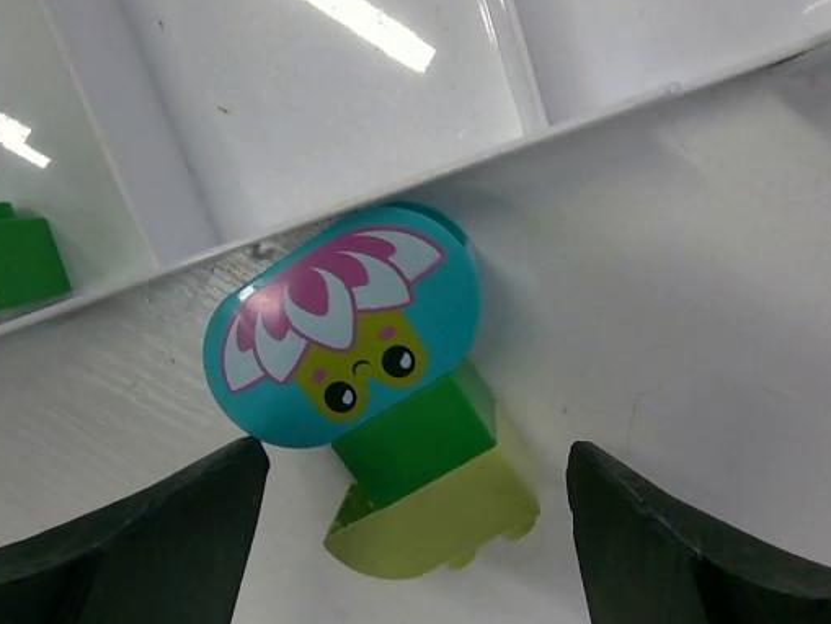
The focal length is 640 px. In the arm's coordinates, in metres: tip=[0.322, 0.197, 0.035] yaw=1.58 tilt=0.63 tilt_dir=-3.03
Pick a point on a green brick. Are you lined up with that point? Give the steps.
Green brick: at (408, 435)
Spot straight below the gripper: (412, 453)
Gap right in the picture ≈ 0.001 m
Gap up in the picture ≈ 0.008 m
Picture right, in the arm's axes = (cos(yaw), sin(yaw)) = (cos(1.58), sin(1.58)) = (-0.009, 1.000)
Picture up, in the arm's axes = (-sin(yaw), cos(yaw)) = (-1.000, -0.009)
Move = gap right * picture right + gap up * picture up = 0.001 * (-0.009, 1.000) + 0.008 * (-1.000, -0.009) = (-0.008, 0.001) m
Goal = tip + move = (0.322, 0.197) + (-0.008, 0.001) = (0.314, 0.198) m
Length of the move = sqrt((-0.008)^2 + 0.001^2) = 0.008 m
Lined up (within 0.02 m)? 0.008 < 0.02, so yes
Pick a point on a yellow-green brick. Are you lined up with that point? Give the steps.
Yellow-green brick: at (431, 515)
Spot straight below the gripper: (412, 453)
Gap right in the picture ≈ 0.006 m
Gap up in the picture ≈ -0.012 m
Picture right, in the arm's axes = (cos(yaw), sin(yaw)) = (cos(1.58), sin(1.58)) = (-0.009, 1.000)
Picture up, in the arm's axes = (-sin(yaw), cos(yaw)) = (-1.000, -0.009)
Move = gap right * picture right + gap up * picture up = 0.006 * (-0.009, 1.000) + (-0.012) * (-1.000, -0.009) = (0.012, 0.006) m
Goal = tip + move = (0.322, 0.197) + (0.012, 0.006) = (0.334, 0.203) m
Length of the move = sqrt(0.012^2 + 0.006^2) = 0.013 m
Lined up (within 0.02 m)? 0.013 < 0.02, so yes
